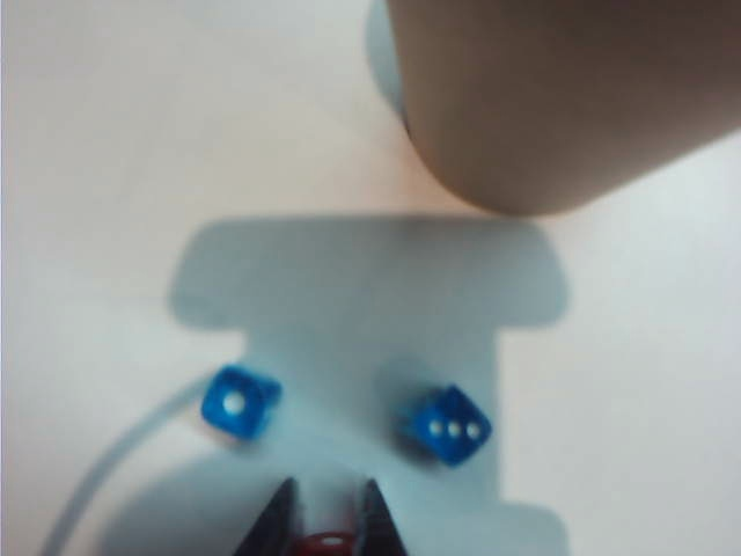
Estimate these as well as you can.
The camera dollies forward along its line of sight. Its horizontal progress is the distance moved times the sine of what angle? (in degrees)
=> 9
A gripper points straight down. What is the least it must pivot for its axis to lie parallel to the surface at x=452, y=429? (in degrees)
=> 84
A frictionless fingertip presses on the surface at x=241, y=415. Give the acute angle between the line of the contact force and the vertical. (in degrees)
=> 14
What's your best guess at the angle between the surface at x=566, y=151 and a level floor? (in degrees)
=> 84
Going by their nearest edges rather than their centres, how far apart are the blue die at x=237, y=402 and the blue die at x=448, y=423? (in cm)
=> 2.6
